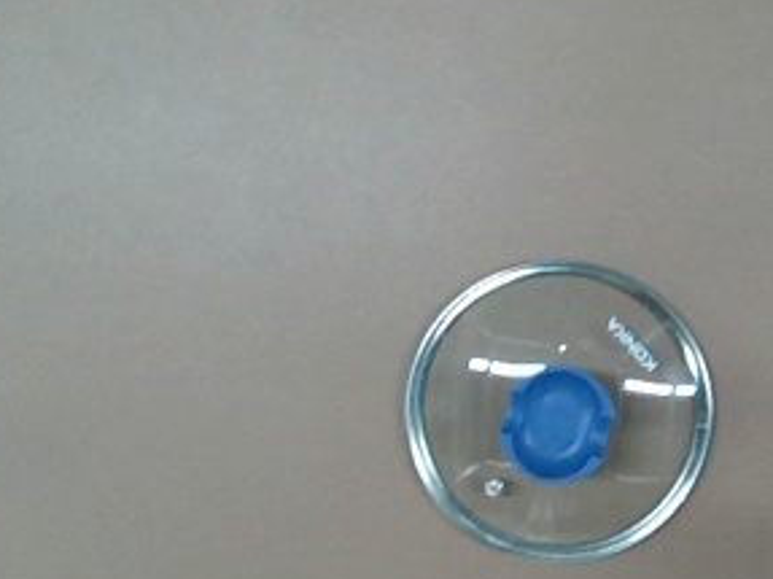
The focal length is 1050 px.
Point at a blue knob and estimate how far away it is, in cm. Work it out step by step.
Position in the image: (561, 413)
Edge pixels: (544, 481), (572, 366)
Size in the image = √((572 - 544)² + (481 - 366)²) = 118 px
True size ≈ 6.1 cm
Depth = focal length × true size / size in the image = 1050 × 6.1 / 118 = 54.3 cm
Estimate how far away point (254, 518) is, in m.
0.61
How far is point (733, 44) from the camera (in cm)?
57.2
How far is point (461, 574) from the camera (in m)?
0.61
